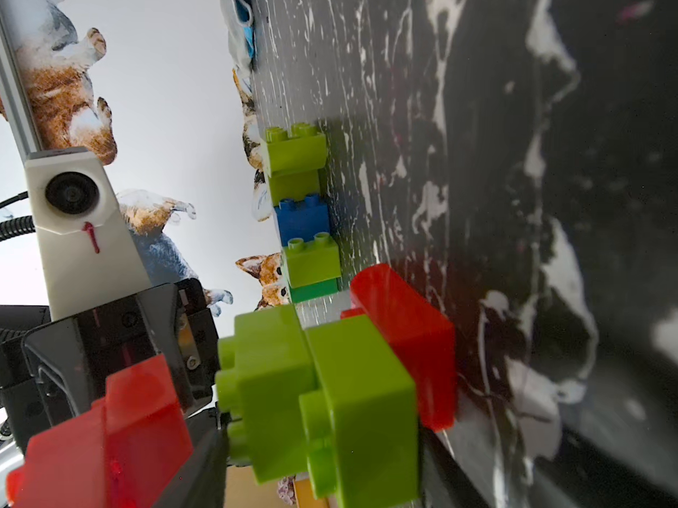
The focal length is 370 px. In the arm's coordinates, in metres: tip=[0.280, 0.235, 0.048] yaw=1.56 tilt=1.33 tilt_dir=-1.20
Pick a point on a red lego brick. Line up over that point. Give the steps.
Red lego brick: at (417, 331)
Going straight down, the gripper lands at: (323, 447)
Error right in the picture: about -0.013 m (as if seen from straight overhead; perspective puts the point's pixel right of the landing spot)
Error up in the picture: about 0.019 m
Picture right, in the arm's axes = (cos(yaw), sin(yaw)) = (cos(1.56), sin(1.56)) = (0.011, 1.000)
Picture up, in the arm's axes = (-sin(yaw), cos(yaw)) = (-1.000, 0.011)
Move = error right * picture right + error up * picture up = -0.013 * (0.011, 1.000) + 0.019 * (-1.000, 0.011) = (-0.019, -0.013) m
Goal = tip + move = (0.280, 0.235) + (-0.019, -0.013) = (0.261, 0.222) m
Distance to move = sqrt((-0.019)^2 + (-0.013)^2) = 0.023 m
Lined up already (within 0.02 m)? 0.023 >= 0.02, so no
